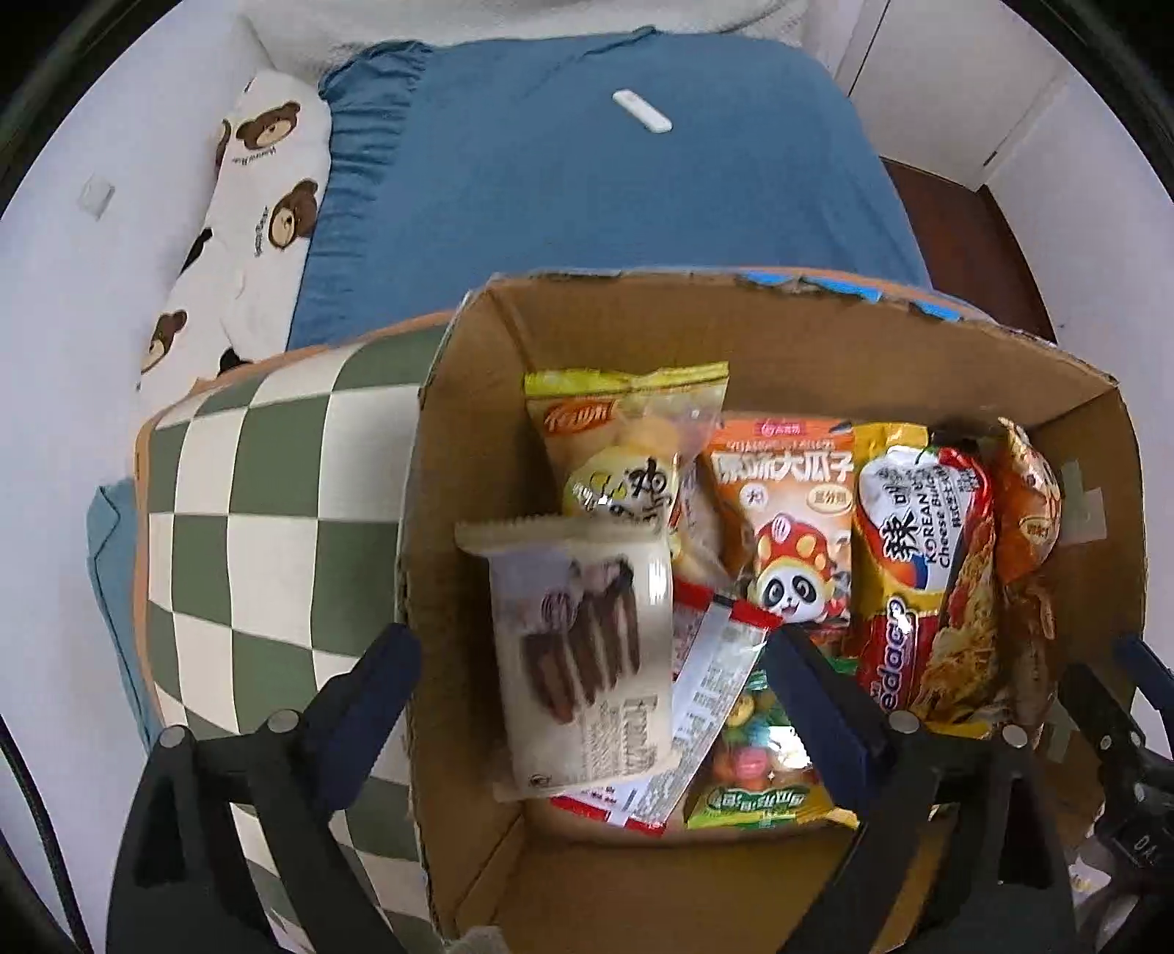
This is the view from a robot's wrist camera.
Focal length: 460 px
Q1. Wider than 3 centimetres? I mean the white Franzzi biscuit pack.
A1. Yes

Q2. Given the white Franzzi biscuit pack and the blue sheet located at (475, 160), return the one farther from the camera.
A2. The blue sheet

